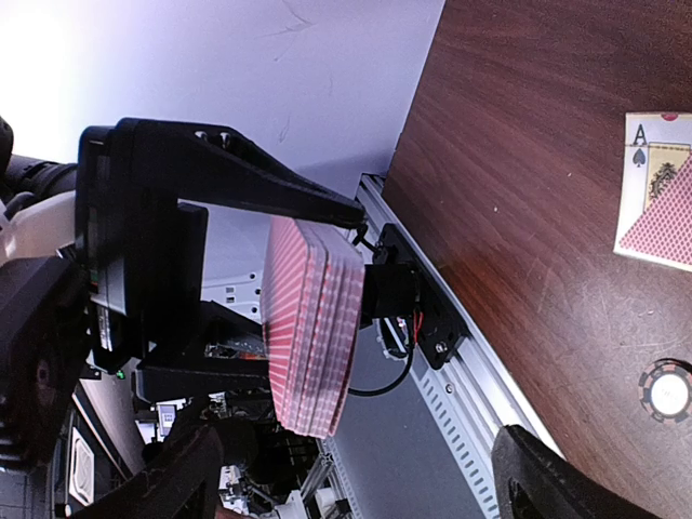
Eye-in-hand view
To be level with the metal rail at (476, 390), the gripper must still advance 192 mm.
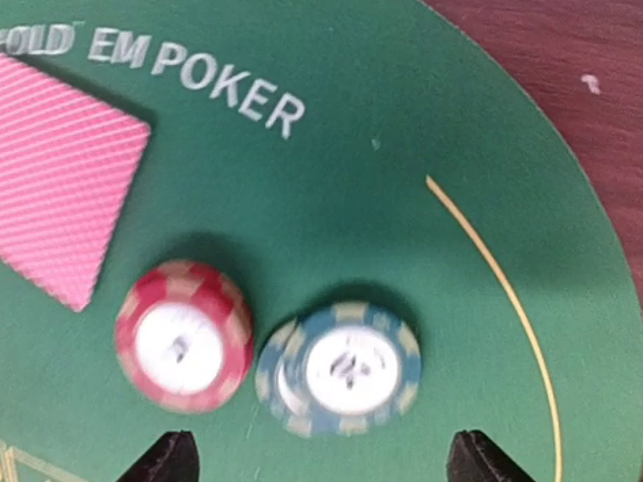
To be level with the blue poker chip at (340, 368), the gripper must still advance 35 mm.
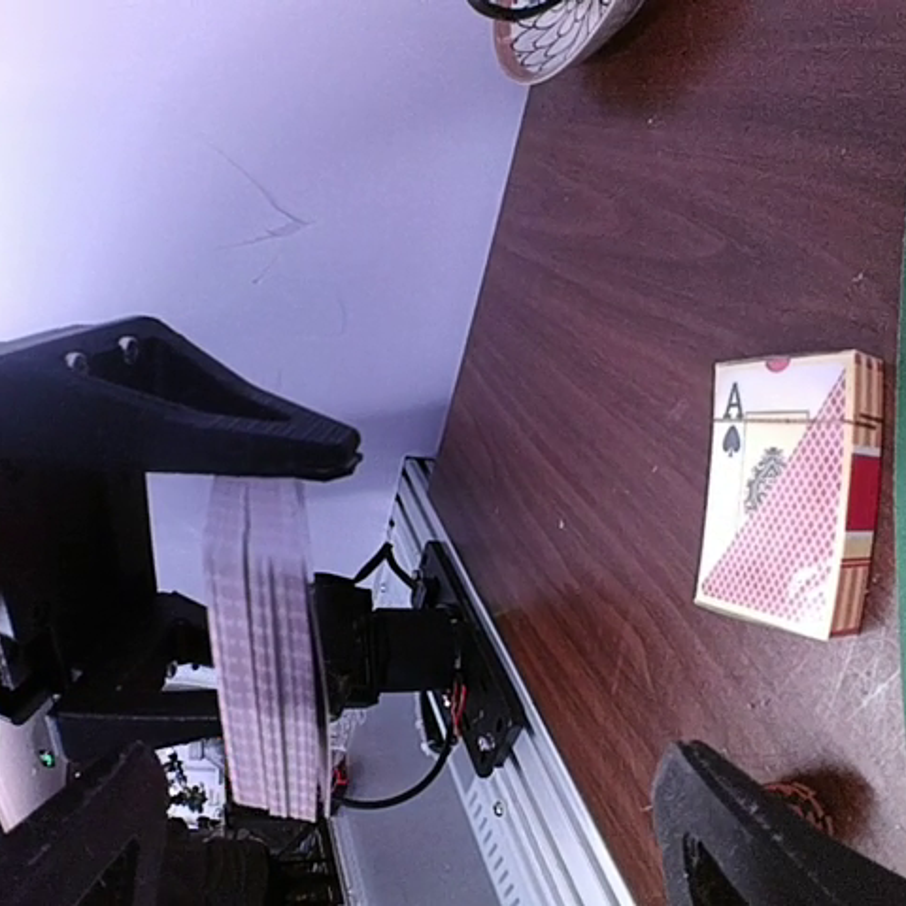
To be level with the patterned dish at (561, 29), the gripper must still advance 380 mm.
